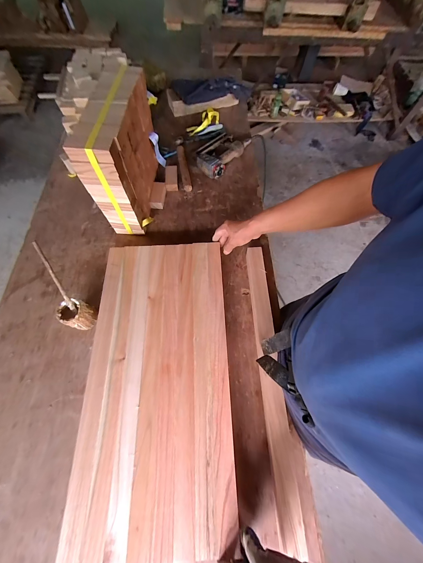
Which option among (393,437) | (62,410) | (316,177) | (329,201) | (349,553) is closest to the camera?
(393,437)

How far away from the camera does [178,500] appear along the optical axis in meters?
0.432

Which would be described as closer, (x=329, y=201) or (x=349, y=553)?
(x=329, y=201)

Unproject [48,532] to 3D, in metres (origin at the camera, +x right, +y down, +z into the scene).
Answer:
(-0.347, 0.533, 0.447)

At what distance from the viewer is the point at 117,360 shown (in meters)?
0.532

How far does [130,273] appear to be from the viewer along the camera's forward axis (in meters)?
0.619

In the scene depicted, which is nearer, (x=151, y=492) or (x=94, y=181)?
(x=151, y=492)

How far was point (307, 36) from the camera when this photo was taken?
1.778 m

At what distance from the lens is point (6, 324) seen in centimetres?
60.5

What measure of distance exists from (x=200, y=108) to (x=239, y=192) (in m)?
0.589

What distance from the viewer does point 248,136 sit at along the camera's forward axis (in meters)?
1.056

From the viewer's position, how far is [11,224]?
1.768 m

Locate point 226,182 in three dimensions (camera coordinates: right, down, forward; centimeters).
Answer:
(6.1, -40.7, 85.9)

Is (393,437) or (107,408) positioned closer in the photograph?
(393,437)

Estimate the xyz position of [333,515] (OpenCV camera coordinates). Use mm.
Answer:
(659, 1262, 1132)

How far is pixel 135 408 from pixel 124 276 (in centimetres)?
34.1

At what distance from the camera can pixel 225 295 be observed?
651 mm

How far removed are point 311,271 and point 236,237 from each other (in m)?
1.291

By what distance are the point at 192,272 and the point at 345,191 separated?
413 mm

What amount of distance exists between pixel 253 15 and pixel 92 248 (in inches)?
91.17

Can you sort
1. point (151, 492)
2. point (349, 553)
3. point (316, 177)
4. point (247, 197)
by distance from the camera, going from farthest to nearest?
point (316, 177), point (349, 553), point (247, 197), point (151, 492)

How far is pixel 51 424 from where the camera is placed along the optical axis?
1.697 ft

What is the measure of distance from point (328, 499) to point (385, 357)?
60.76 inches
